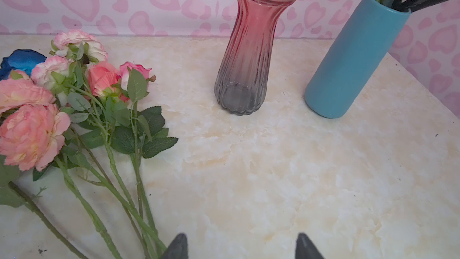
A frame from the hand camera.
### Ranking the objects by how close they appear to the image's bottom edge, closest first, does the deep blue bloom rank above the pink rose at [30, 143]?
No

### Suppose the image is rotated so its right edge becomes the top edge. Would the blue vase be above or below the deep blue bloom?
Above

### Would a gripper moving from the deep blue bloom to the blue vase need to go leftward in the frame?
No

